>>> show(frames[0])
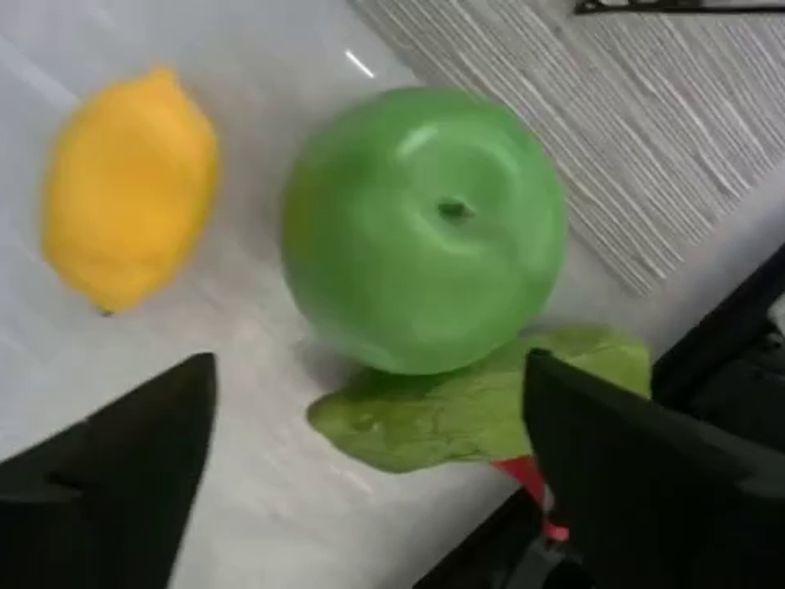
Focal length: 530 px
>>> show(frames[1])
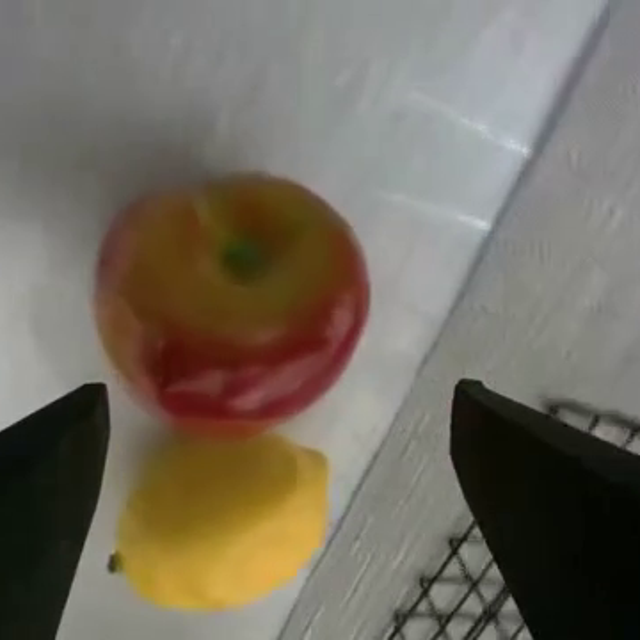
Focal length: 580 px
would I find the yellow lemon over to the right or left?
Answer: Left.
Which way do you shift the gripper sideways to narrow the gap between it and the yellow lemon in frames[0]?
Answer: Left.
